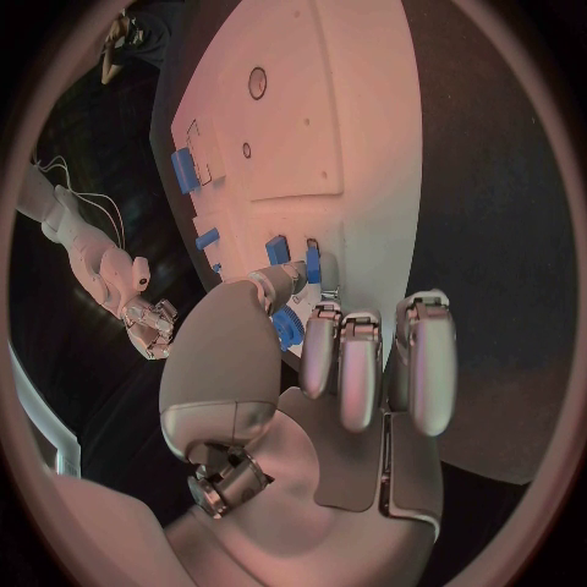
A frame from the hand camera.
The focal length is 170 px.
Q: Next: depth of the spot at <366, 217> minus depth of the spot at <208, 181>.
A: -6.5 cm
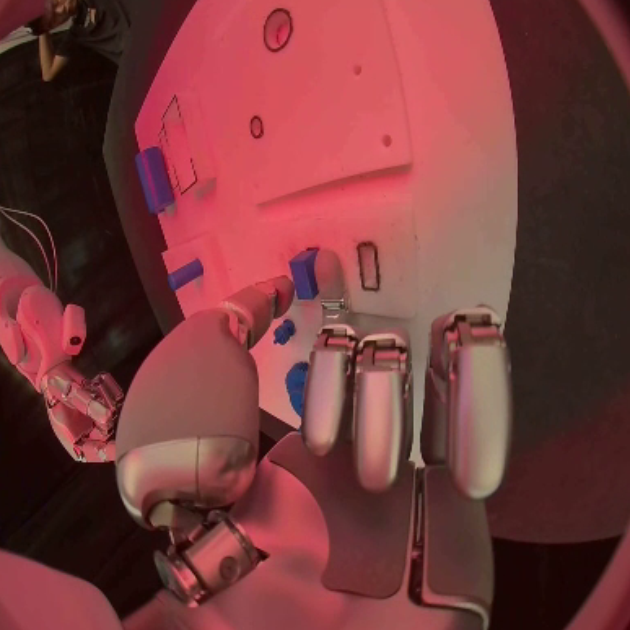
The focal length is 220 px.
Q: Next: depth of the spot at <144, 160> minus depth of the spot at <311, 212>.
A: 3.8 cm
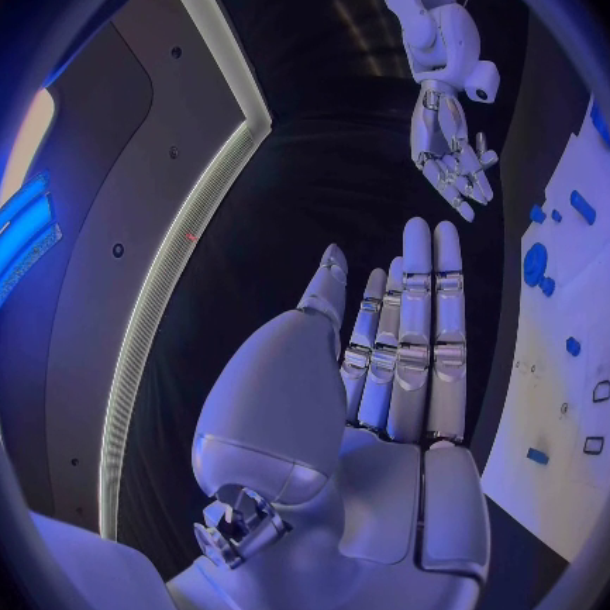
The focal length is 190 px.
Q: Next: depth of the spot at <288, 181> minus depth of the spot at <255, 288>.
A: 15.3 cm
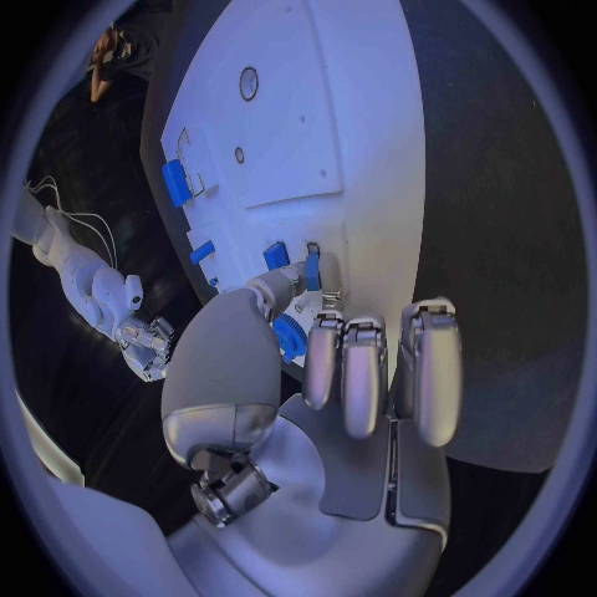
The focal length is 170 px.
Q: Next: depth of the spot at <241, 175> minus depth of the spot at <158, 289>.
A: -67.4 cm
